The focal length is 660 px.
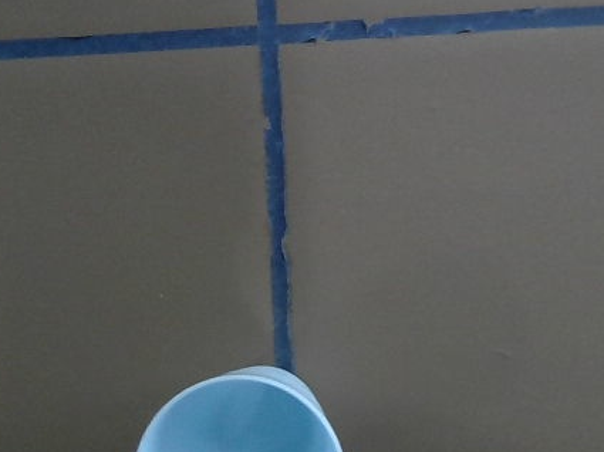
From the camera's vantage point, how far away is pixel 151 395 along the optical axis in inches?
12.73

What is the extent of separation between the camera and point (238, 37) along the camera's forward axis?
32.9 centimetres

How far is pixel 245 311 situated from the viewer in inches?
12.71

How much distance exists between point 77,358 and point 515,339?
214mm

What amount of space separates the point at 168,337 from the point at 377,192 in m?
0.12

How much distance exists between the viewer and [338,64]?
0.33 m

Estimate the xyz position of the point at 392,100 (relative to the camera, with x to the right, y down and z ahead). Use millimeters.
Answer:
(45, -62, 324)

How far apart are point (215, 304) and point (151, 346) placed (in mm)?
37

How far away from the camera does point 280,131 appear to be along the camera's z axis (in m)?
0.33

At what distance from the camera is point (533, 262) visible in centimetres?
31.8

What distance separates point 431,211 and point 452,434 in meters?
0.11

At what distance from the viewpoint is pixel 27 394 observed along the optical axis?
0.33m

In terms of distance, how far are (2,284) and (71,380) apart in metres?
0.06

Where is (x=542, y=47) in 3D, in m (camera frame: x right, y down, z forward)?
(0.119, -0.088, 0.322)

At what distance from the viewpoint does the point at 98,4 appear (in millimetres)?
332

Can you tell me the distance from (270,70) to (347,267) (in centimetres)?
10.5

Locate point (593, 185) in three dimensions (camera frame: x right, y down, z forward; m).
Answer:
(0.143, -0.020, 0.318)

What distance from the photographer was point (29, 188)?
330 millimetres
